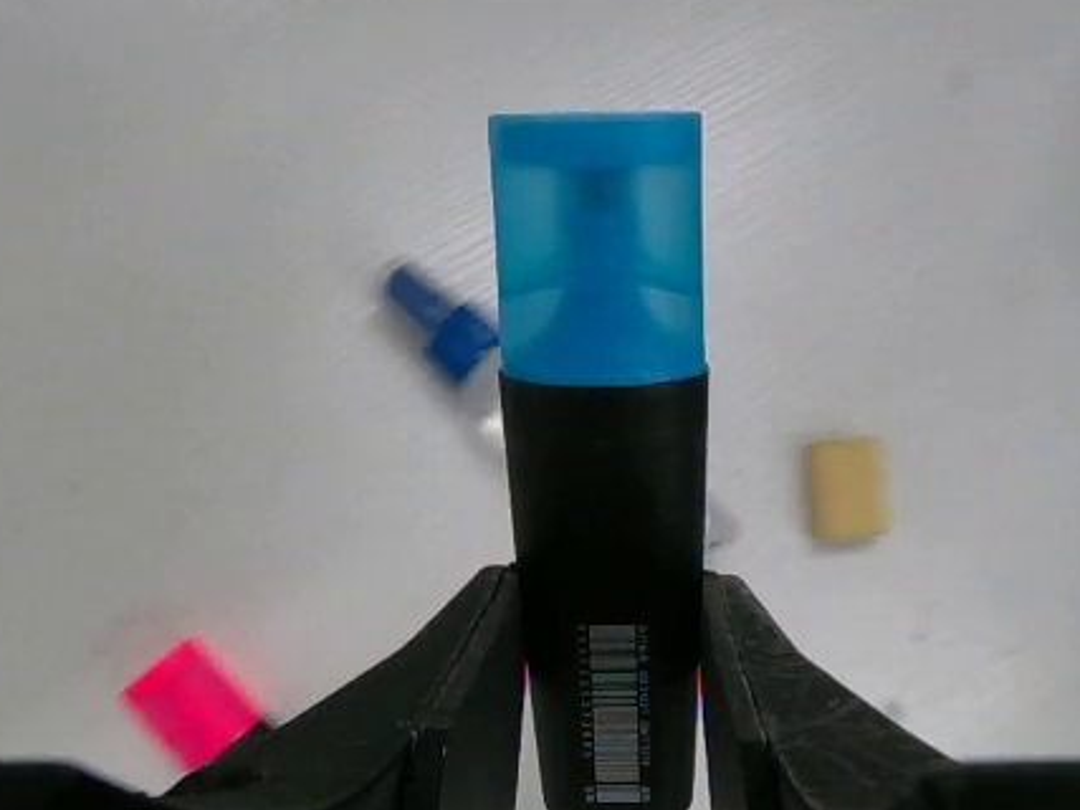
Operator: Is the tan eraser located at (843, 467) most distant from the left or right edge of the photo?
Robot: left
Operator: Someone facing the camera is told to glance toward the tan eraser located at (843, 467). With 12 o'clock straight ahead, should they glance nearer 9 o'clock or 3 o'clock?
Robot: 9 o'clock
